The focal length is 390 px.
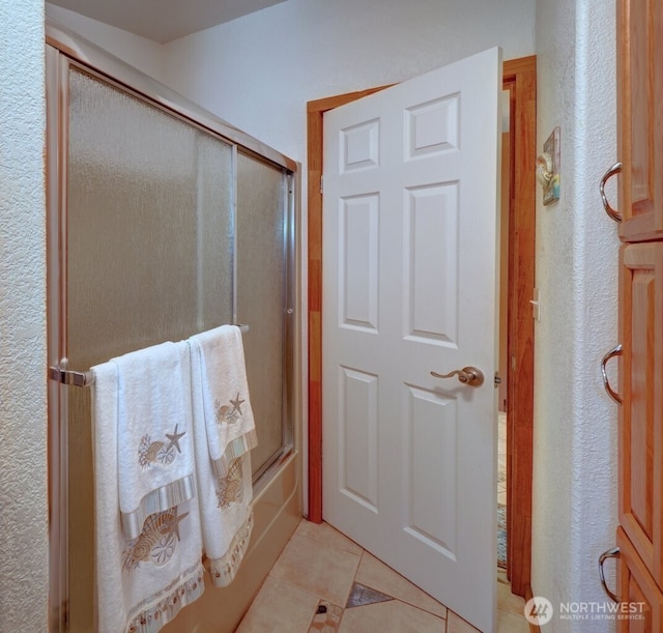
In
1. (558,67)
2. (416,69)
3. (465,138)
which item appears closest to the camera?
(558,67)

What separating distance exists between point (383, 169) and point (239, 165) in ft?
1.73

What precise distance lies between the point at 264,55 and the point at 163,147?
1099mm

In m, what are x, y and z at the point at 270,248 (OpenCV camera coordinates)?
(-0.25, -0.28, 1.60)

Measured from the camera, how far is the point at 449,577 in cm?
134

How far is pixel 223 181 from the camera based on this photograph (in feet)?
4.16

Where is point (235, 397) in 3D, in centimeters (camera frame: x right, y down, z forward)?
(-28, 23, 112)

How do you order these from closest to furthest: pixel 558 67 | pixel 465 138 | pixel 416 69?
pixel 558 67 < pixel 465 138 < pixel 416 69

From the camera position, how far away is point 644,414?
0.61 meters

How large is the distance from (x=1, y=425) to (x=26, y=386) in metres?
0.06

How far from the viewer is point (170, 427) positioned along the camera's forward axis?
88 centimetres

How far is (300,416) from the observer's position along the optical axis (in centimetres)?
180

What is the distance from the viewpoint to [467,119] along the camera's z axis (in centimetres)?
123

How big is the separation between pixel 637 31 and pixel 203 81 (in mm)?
1880

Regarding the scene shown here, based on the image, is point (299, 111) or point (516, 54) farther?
point (299, 111)

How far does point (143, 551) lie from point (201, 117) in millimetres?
1118

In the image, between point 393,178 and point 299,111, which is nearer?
point 393,178

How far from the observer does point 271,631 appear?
4.13ft

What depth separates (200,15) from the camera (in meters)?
1.81

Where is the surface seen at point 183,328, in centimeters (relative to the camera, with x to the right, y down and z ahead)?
(-42, 4, 112)

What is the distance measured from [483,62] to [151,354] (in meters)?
1.26

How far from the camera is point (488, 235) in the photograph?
1.22 m

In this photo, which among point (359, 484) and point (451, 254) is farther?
point (359, 484)
